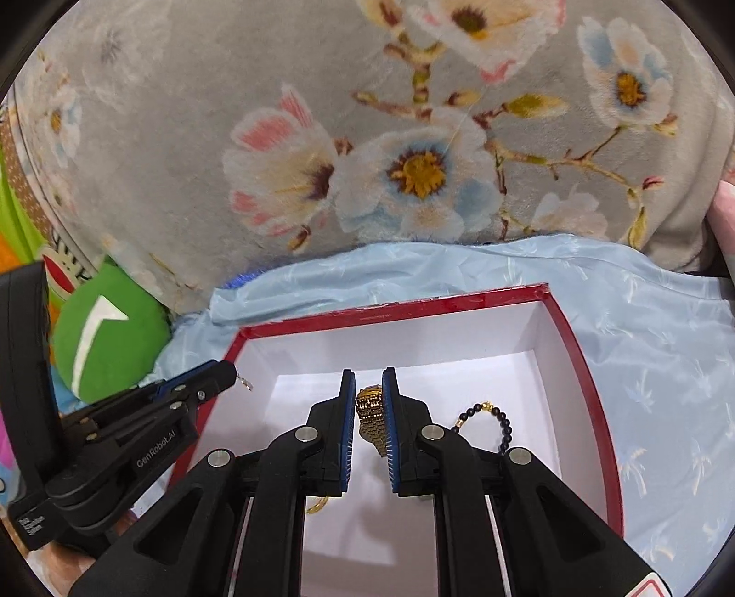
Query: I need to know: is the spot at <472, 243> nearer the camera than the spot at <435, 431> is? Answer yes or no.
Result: no
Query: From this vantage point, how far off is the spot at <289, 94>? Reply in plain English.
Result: Roughly 23.3 centimeters.
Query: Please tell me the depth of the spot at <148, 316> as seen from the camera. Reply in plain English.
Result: Roughly 48.7 centimeters from the viewpoint.
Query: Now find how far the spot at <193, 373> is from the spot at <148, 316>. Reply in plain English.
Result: Approximately 51.0 centimeters.
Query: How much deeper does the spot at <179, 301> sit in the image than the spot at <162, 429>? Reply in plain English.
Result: Estimated 43.5 centimeters.
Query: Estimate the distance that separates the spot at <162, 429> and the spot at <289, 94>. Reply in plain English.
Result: Estimated: 31.4 centimeters.
